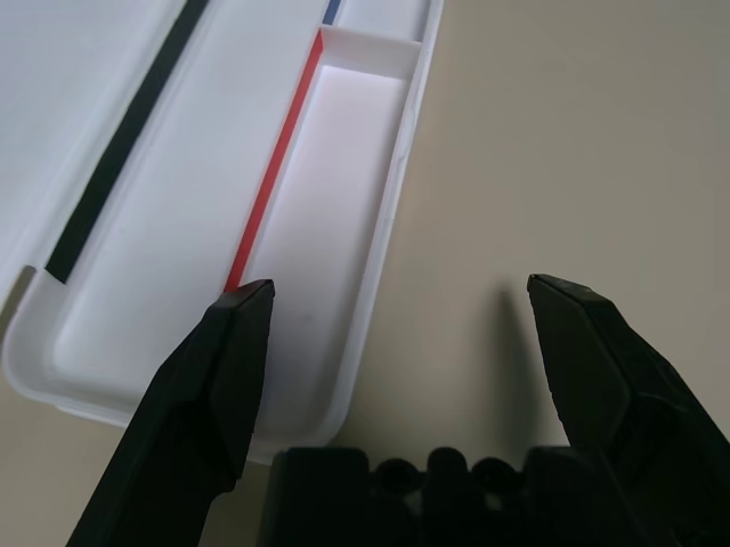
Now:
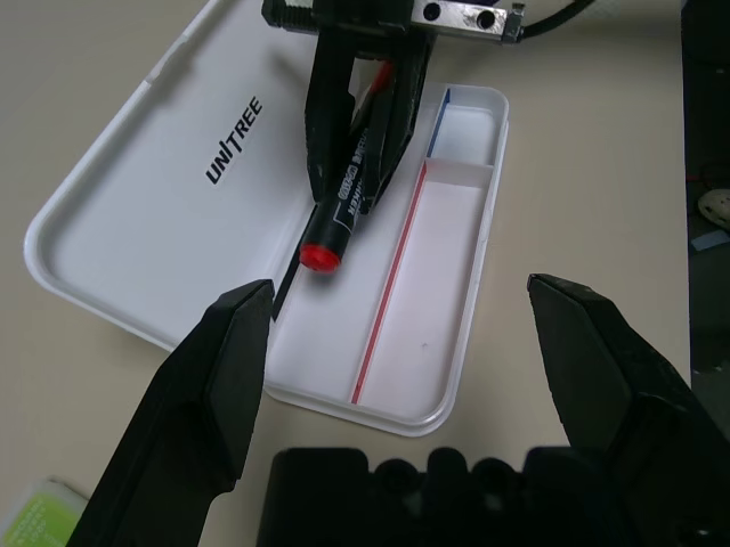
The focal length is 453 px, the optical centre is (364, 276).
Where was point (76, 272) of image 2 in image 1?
out of view
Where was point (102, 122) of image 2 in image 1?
out of view
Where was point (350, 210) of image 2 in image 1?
moved
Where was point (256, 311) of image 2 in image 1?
on the gripper
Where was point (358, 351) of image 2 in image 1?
hidden
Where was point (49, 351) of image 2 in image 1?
out of view
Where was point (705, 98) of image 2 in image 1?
out of view
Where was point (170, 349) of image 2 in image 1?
hidden
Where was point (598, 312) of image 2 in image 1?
on the gripper
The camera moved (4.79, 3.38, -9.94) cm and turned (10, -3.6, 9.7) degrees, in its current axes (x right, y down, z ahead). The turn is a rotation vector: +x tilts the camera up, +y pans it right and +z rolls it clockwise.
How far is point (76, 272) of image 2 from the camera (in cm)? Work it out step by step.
Match in image 1: out of view, so can't triangulate
Depth by eye ≈ 15.3 cm
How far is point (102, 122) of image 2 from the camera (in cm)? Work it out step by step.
Match in image 1: out of view, so can't triangulate
Depth by eye ≈ 29.2 cm
